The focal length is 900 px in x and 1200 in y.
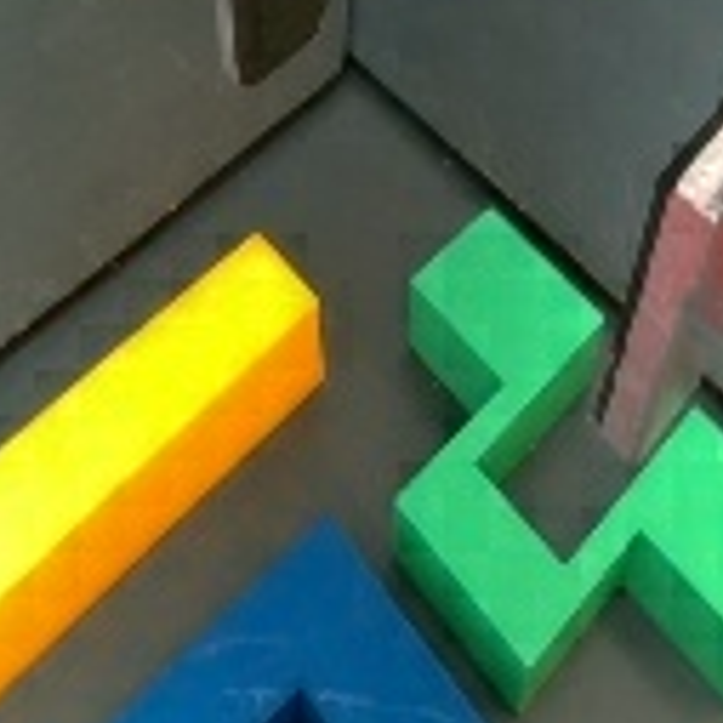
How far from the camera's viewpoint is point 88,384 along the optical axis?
312 mm

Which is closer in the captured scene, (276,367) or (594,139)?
(276,367)

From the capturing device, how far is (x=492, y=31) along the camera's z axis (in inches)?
15.79

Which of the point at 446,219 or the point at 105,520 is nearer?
the point at 105,520

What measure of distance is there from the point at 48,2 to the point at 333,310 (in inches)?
5.82

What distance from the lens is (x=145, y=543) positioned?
0.320 meters

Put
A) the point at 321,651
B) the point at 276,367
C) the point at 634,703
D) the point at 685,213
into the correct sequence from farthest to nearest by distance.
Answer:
the point at 276,367
the point at 634,703
the point at 321,651
the point at 685,213

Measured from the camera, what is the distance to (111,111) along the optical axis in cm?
37.7

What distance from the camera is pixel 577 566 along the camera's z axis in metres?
0.285

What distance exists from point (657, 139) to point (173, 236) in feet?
0.683

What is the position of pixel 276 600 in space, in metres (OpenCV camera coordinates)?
(-0.027, 0.057, 0.281)

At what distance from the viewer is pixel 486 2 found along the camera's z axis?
0.403 m

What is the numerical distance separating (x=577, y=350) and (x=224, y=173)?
0.177m

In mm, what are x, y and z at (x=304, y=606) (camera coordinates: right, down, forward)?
(-18, 58, 280)

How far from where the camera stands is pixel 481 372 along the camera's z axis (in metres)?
0.331

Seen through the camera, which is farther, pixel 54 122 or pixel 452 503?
pixel 54 122

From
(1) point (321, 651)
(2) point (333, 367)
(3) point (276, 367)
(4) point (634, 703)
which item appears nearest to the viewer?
(1) point (321, 651)

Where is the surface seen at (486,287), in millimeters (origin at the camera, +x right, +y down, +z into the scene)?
(48, -21, 340)

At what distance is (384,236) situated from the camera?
395mm

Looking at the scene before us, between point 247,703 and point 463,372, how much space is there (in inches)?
5.02

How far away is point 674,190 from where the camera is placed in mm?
107

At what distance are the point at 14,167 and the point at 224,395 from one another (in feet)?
0.396
